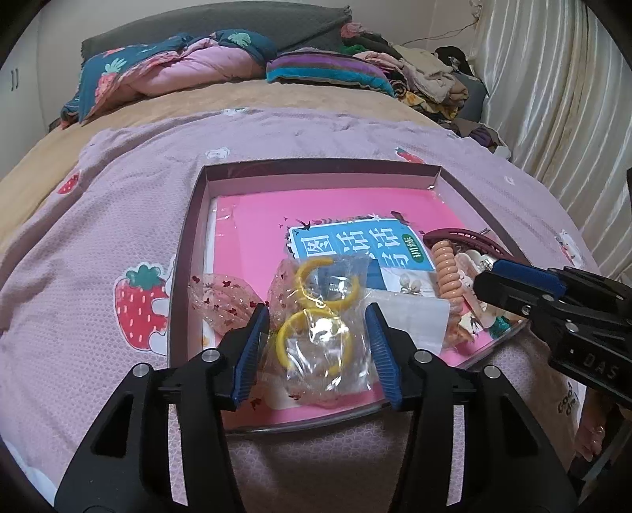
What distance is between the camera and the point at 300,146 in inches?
13.14

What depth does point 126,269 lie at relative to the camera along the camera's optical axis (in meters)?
0.15

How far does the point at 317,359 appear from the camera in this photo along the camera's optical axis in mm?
105

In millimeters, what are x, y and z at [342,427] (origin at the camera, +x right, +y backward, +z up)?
(15, -110, -99)

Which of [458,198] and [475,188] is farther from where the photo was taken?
[475,188]

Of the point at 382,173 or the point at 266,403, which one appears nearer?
the point at 266,403

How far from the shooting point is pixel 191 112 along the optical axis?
19.41 inches

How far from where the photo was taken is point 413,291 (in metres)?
0.17

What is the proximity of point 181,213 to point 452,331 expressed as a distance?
0.830 feet

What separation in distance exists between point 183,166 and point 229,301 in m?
0.22

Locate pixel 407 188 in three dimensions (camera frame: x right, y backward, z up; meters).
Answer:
(0.120, -0.296, 0.083)

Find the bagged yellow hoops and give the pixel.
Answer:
(316, 316)

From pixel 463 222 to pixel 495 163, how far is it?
387mm

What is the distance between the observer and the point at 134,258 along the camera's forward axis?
0.16 m

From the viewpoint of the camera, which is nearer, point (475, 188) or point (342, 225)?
point (342, 225)

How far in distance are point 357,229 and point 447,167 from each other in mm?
277

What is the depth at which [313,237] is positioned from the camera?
212mm

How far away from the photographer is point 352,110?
1.927ft
